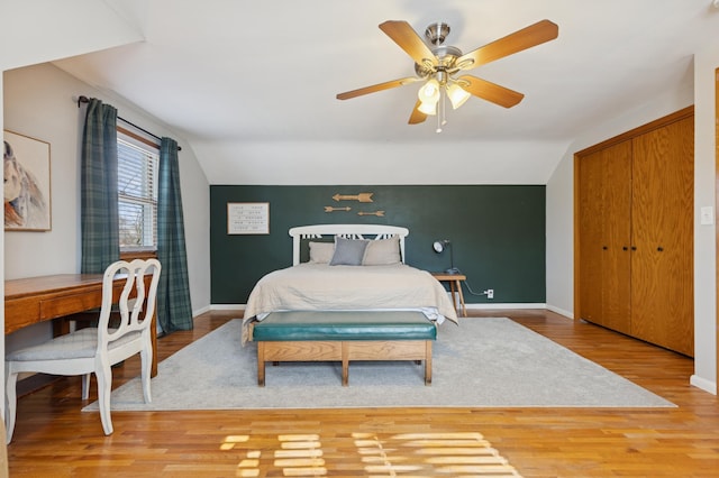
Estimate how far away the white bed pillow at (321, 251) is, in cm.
469.9
